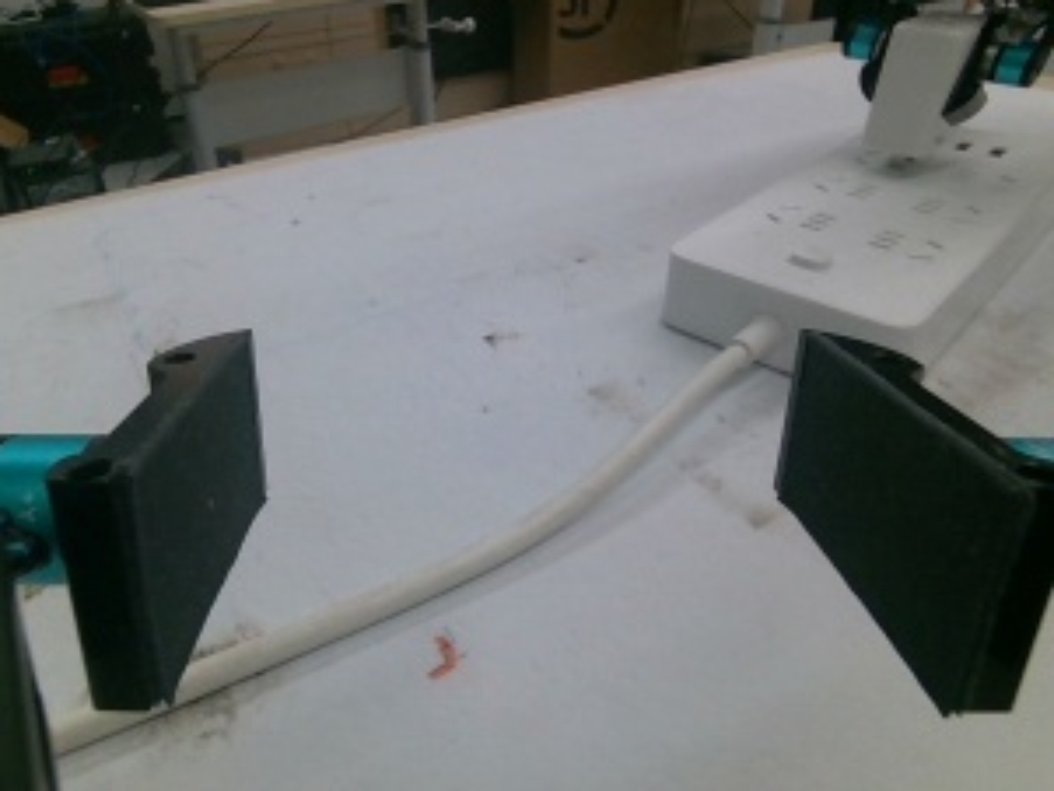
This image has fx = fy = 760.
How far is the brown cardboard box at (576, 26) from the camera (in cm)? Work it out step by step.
Actual span ≈ 56.2 cm
Endpoints: (516, 26), (677, 26)
Apparent span = 677 - 516 = 161 px
Distance = focal length × actual span / apparent span = 760 × 56.2 / 161 = 265.3 cm
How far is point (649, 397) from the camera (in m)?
0.254
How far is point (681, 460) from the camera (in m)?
0.227
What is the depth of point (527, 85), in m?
2.681
